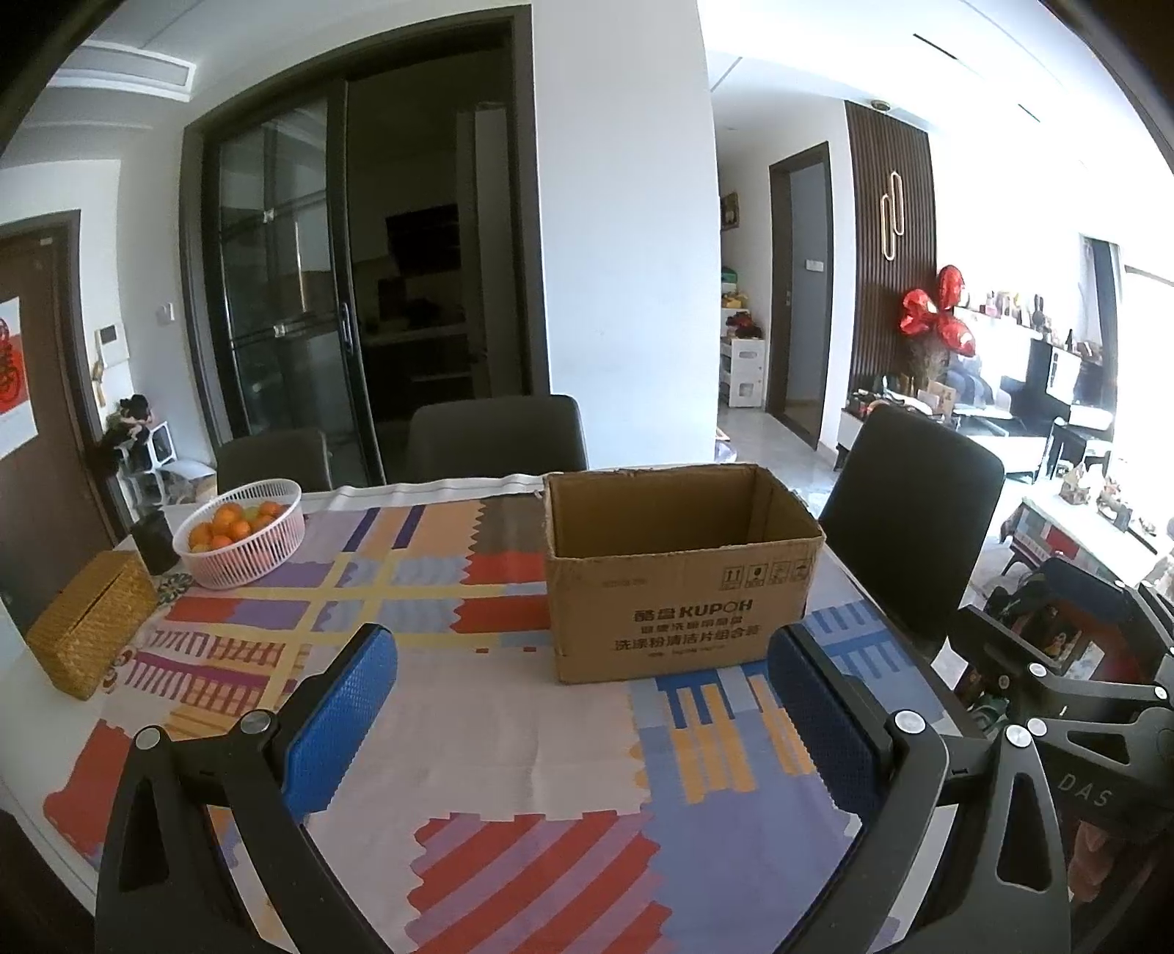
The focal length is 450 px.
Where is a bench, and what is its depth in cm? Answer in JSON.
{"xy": [470, 705], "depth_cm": 38.5}
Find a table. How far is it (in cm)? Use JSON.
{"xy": [514, 734], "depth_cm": 35.5}
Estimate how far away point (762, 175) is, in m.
2.802
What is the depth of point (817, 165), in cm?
223.1
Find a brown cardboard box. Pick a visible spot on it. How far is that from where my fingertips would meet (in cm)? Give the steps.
Where the fingertips would meet: pixel (580, 616), depth ~ 13.1 cm
Brown cardboard box: pixel (679, 580), depth ~ 34.5 cm
Ahead = object depth - fingertip depth = 34.5 - 13.1 = 21.4 cm
Right of the fingertips ~ 7.8 cm
Down from the fingertips ~ 3.0 cm
Total distance = sqrt(ahead**2 + right**2 + down**2) = sqrt(21.4**2 + 7.8**2 + 3.0**2) = 23.0 cm
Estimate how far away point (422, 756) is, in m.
0.329
